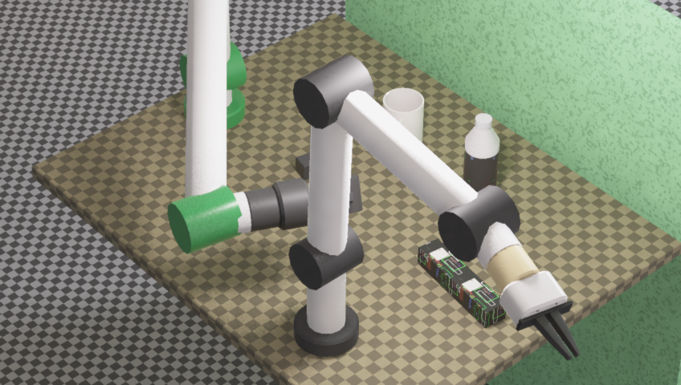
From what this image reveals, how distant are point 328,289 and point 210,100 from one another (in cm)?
40.2

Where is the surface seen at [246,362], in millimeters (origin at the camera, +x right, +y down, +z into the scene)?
(-205, 372, 4469)

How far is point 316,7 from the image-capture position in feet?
18.025

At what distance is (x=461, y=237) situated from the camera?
9.901 feet

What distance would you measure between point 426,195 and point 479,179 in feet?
2.190

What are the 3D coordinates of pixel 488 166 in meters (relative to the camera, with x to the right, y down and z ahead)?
(0.267, -0.047, 3.680)

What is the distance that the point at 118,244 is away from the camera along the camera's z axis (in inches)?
143.86

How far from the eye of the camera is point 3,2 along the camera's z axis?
5504 millimetres

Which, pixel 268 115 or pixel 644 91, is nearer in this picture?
pixel 644 91

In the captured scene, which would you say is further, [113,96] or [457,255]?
[113,96]

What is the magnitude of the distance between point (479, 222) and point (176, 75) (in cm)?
237.1

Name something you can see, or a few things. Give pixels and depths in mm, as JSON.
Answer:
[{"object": "bottle", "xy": [481, 154], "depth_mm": 3659}]

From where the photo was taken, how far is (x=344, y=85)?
10.066 ft

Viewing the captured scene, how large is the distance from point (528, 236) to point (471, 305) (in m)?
0.236

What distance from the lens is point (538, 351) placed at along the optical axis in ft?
13.837

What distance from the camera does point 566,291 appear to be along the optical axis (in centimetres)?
354.5

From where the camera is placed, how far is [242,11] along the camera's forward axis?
547.8 cm

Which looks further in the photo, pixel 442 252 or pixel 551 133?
pixel 551 133
